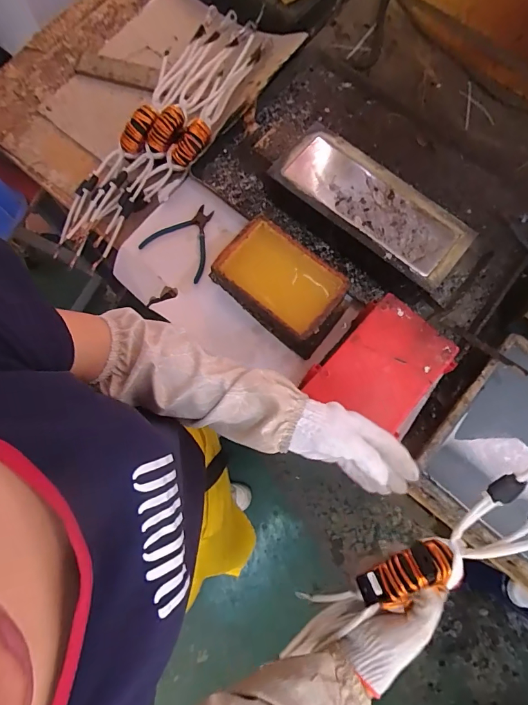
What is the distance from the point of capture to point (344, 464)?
47.6 centimetres

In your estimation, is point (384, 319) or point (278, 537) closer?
point (384, 319)

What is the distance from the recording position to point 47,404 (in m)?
0.245

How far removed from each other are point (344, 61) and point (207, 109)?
31.3 centimetres

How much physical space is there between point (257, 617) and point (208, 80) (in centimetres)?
144.9

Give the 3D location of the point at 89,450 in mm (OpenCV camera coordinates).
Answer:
(-113, 64, 256)

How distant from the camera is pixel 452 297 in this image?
2.123ft

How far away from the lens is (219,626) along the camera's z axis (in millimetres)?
1241

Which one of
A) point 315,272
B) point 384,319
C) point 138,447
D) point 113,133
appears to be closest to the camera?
point 138,447

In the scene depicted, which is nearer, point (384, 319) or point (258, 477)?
point (384, 319)

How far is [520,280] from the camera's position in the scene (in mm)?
714

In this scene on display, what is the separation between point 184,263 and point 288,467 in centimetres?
91.3

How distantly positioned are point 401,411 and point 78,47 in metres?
1.015

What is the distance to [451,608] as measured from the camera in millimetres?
1284

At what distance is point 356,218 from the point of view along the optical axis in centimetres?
65.5

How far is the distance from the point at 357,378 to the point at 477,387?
203 millimetres

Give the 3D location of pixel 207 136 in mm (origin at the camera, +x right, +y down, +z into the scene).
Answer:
(-105, -401, 735)

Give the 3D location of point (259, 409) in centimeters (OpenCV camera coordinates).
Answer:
(-0.5, 5.8, 40.3)

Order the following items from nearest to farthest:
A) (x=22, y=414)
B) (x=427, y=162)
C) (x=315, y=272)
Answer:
(x=22, y=414) < (x=315, y=272) < (x=427, y=162)

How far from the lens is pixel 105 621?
0.242 meters

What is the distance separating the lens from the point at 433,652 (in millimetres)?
1273

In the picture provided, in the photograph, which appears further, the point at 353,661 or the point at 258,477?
the point at 258,477

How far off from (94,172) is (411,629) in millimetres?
865
